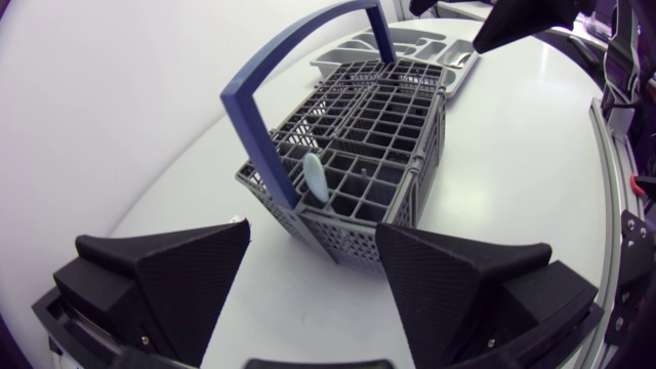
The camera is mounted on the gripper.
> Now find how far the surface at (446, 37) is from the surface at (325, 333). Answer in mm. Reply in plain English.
The actual distance between the surface at (325, 333) and the surface at (446, 37) is close to 659 millimetres.
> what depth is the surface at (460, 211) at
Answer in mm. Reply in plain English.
The camera sees the surface at (460, 211) at a depth of 227 millimetres.
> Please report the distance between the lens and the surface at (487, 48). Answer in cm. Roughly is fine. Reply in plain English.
Measured from the camera, the surface at (487, 48) is 10 centimetres away.
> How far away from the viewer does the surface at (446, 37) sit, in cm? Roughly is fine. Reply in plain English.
The z-distance from the camera to the surface at (446, 37) is 47 centimetres.
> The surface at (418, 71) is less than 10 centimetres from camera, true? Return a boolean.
false
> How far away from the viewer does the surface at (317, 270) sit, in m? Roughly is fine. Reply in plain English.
The range from the camera to the surface at (317, 270) is 0.24 metres.
